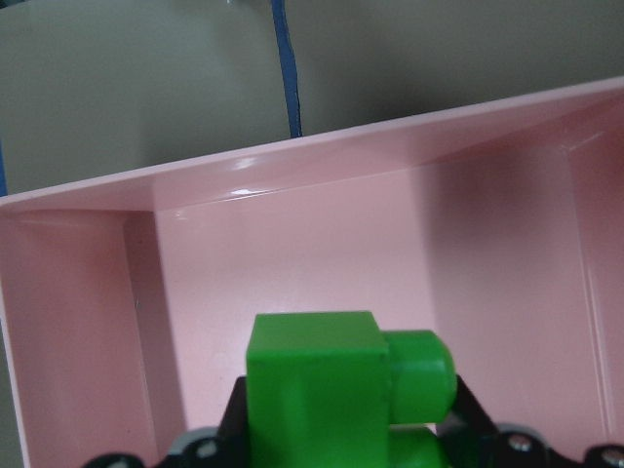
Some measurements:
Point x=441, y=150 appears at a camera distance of 24.8cm.
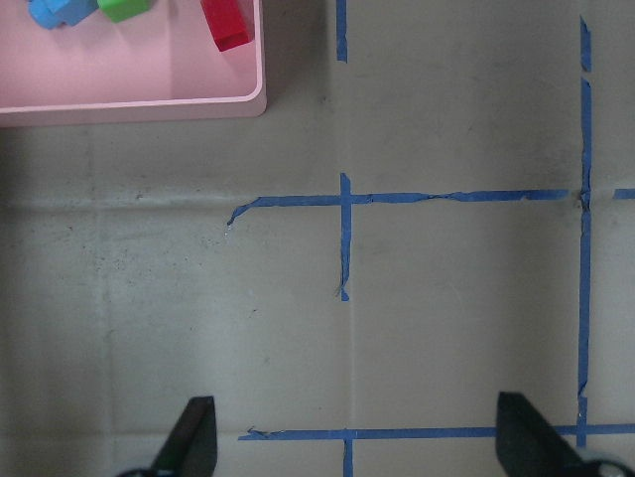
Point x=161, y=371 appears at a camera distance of 47.2cm.
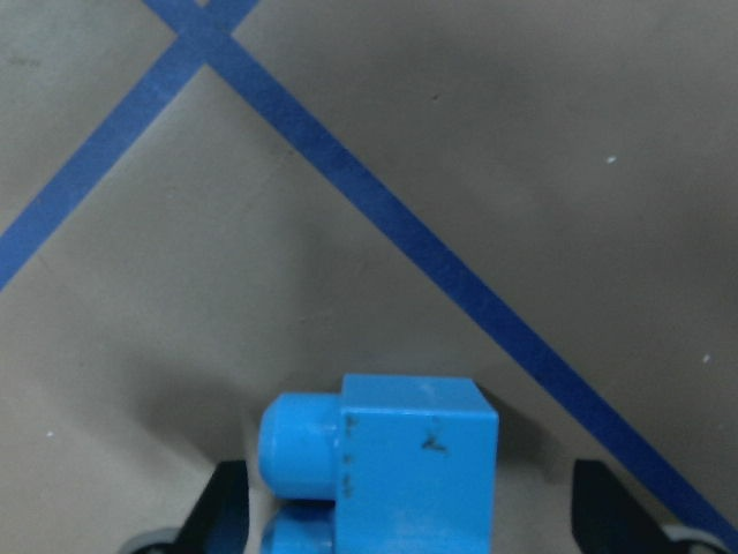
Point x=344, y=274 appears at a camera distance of 15.3cm.
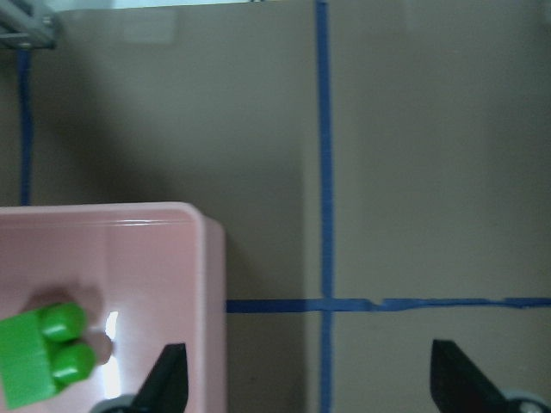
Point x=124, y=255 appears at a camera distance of 31.0cm.
